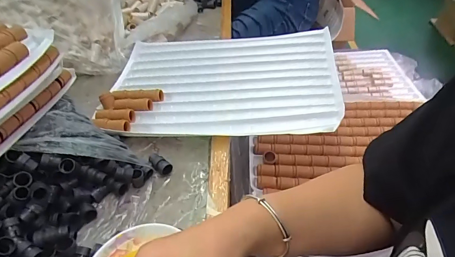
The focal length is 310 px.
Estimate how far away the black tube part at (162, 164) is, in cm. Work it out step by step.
Opposite edges: (149, 155), (170, 173)
Actual span: about 4.2 cm
Span in pixels = sqrt((170 - 149)^2 + (173 - 155)^2) = 28 px
Depth = focal length * actual span / span in pixels = 310 * 4.2 / 28 = 46.5 cm
